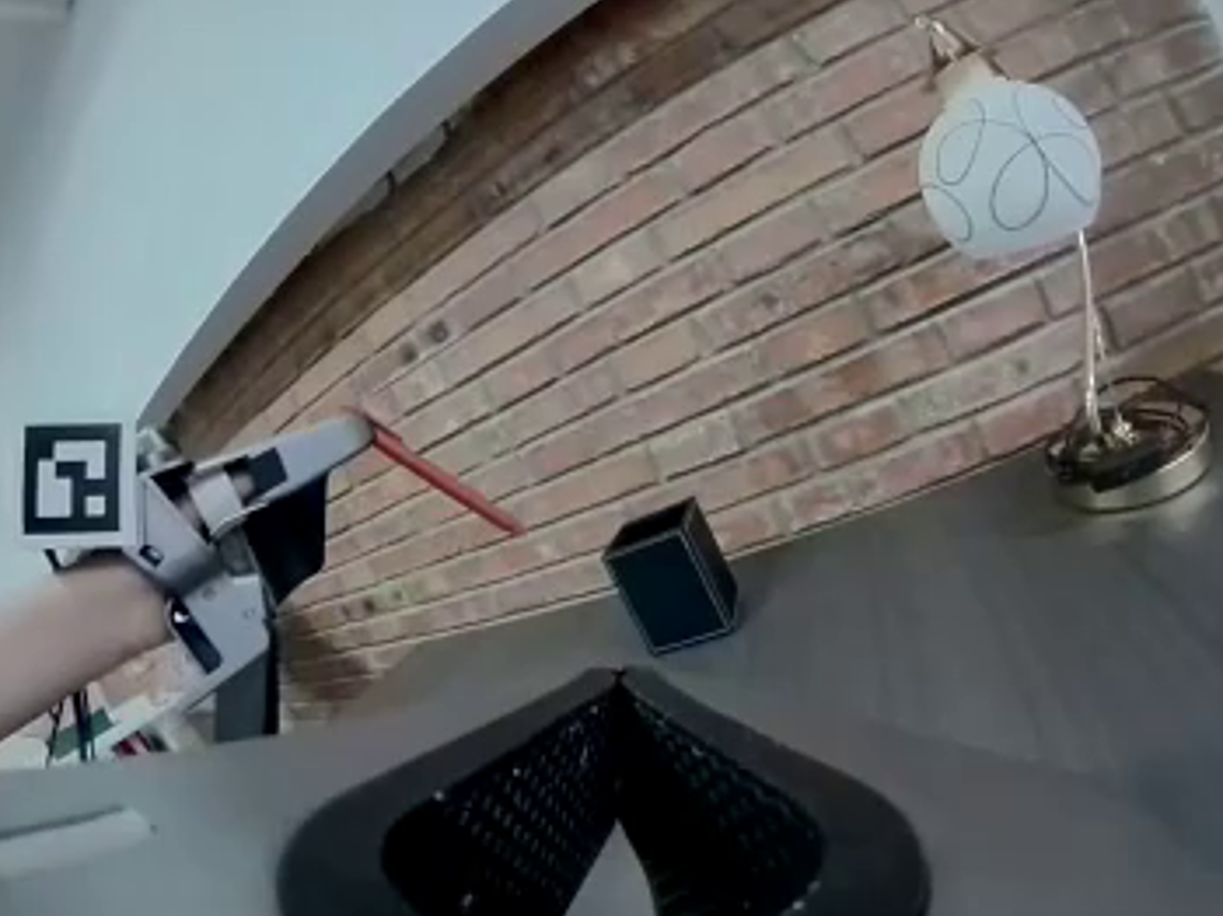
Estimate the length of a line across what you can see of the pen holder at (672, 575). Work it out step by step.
True size: about 10.0 cm
Edge pixels: (626, 604), (720, 557)
Apparent size = sqrt((720 - 626)^2 + (604 - 557)^2) = 105 px
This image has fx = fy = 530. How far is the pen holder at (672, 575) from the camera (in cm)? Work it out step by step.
Distance from the camera = focal length * true size / apparent size = 530 * 10.0 / 105 = 50.5 cm
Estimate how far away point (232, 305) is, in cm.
75.7
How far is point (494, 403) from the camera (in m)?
0.73
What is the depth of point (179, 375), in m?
0.86
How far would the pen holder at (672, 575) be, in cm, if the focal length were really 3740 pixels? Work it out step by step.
Distance from the camera = focal length * true size / apparent size = 3740 * 10.0 / 105 = 356.2 cm
